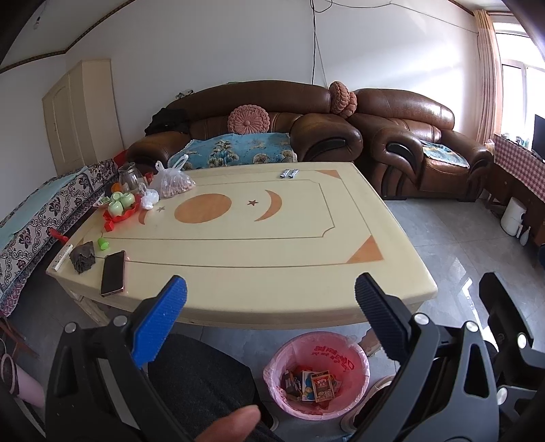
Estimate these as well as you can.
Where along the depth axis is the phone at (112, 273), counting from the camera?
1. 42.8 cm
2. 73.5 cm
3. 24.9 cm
1
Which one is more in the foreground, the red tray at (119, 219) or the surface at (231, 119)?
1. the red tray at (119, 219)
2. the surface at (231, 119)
1
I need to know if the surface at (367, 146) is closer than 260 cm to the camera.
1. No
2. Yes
2
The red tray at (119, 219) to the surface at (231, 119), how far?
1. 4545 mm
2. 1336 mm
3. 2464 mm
2
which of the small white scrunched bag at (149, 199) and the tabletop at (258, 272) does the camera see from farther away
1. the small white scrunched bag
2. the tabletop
1
